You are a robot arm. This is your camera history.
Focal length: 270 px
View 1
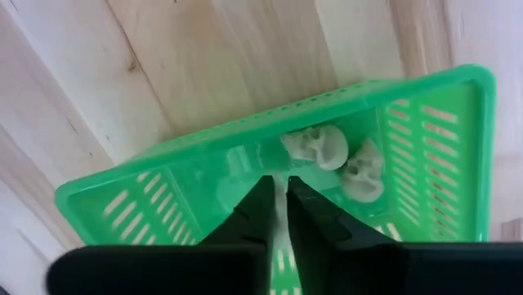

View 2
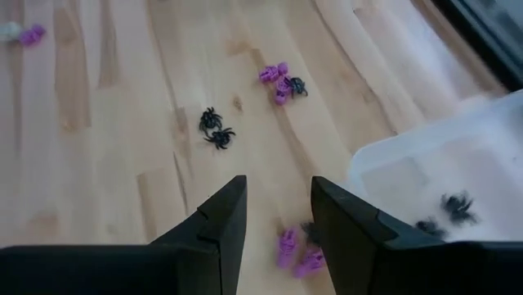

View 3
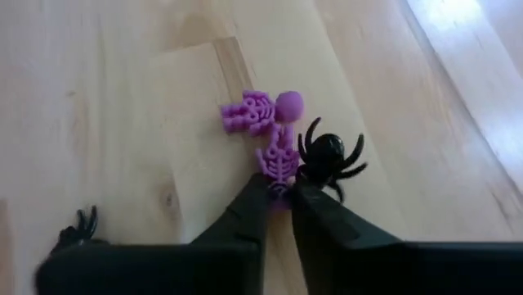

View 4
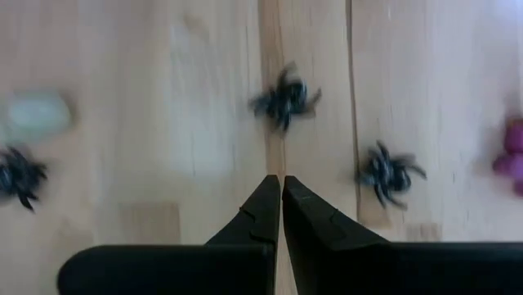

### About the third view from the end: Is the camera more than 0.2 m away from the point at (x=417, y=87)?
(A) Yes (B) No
A

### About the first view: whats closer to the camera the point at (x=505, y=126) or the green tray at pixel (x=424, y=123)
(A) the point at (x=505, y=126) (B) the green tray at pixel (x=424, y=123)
B

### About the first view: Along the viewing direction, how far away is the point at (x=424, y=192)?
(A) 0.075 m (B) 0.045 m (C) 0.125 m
C

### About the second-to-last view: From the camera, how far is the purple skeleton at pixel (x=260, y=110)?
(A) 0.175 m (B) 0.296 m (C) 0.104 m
C

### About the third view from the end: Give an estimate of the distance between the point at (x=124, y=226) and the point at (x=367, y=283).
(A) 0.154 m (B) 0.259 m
B

